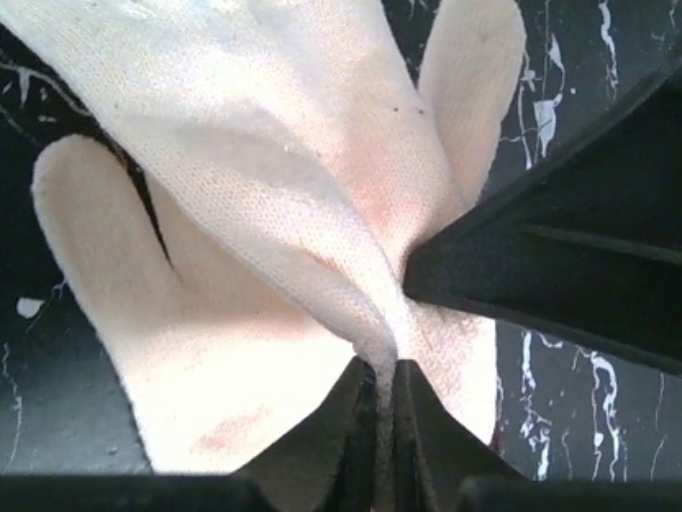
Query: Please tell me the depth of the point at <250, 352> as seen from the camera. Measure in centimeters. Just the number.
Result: 18.5
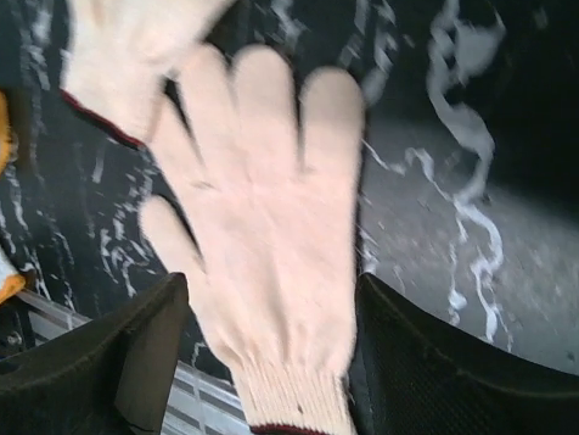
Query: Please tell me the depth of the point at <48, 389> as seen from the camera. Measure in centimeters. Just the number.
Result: 6.0
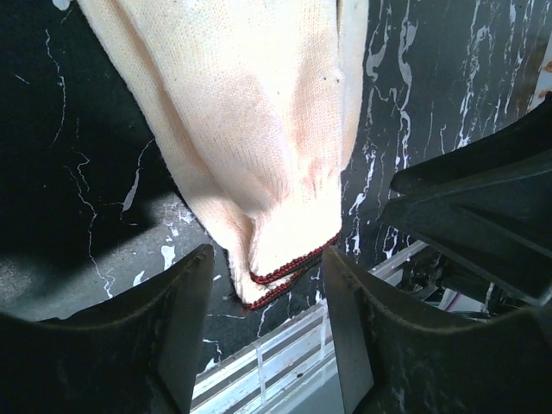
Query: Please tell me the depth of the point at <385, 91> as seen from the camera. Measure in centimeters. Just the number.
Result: 25.1
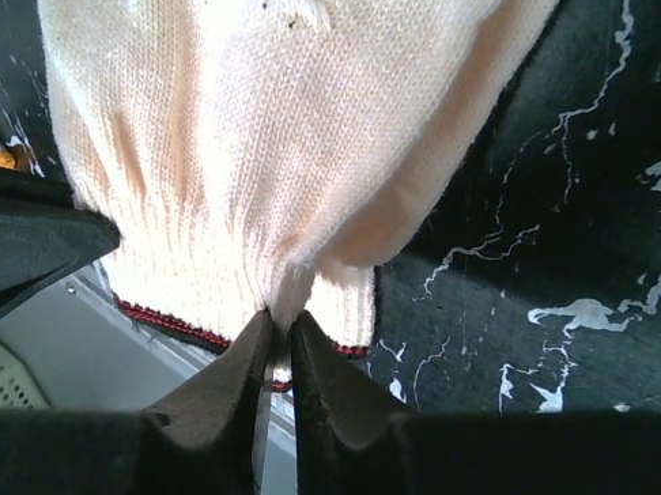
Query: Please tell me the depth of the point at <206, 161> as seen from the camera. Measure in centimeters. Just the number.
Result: 12.8
